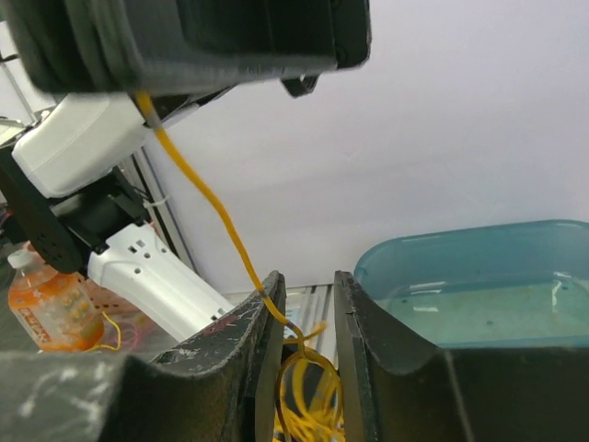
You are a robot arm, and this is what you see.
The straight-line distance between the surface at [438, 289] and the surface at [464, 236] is 3.8 in.
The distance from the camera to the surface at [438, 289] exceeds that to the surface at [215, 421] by 22.8 in.
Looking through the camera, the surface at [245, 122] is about 24.0 in away.
